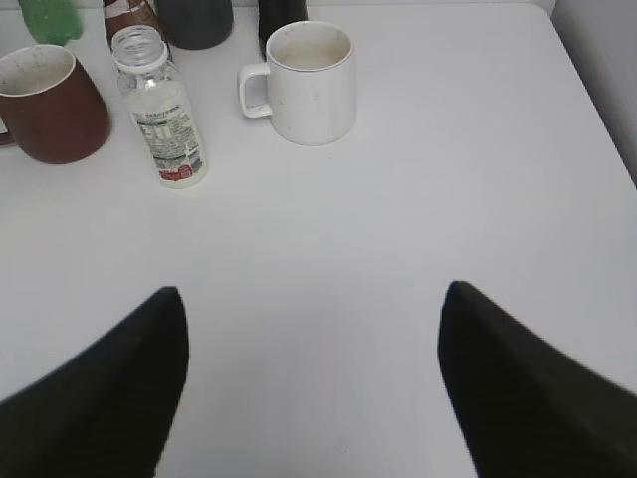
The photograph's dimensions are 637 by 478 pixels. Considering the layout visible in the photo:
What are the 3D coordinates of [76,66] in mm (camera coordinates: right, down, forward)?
(-218, -138, 440)

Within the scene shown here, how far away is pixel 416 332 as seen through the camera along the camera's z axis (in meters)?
0.363

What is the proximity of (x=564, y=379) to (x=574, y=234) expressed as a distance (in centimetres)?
37.7

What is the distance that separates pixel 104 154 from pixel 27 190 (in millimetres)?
74

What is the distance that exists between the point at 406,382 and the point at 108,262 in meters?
0.255

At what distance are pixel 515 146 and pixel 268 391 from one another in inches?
12.67

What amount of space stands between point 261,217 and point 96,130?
0.188 meters

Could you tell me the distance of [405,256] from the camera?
0.402 m

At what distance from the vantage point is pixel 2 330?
37.1cm

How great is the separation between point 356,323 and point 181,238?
166 millimetres

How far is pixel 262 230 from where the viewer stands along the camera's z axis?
0.420 m

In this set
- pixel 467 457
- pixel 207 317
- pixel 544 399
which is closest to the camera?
pixel 544 399

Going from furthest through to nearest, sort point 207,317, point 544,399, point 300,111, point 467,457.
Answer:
point 300,111 → point 207,317 → point 467,457 → point 544,399

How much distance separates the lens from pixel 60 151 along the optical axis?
459 mm

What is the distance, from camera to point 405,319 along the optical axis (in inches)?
14.54

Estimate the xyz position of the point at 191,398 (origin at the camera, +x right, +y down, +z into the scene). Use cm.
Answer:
(-8.8, 12.2, 33.7)

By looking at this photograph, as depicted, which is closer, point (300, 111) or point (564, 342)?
point (564, 342)

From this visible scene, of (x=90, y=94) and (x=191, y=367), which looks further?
(x=90, y=94)

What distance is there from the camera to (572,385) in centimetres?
7.6

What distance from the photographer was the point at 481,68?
546 millimetres

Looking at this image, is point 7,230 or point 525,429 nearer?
point 525,429

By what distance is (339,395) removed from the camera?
1.105 feet

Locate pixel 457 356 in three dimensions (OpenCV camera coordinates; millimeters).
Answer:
(30, 30, 109)
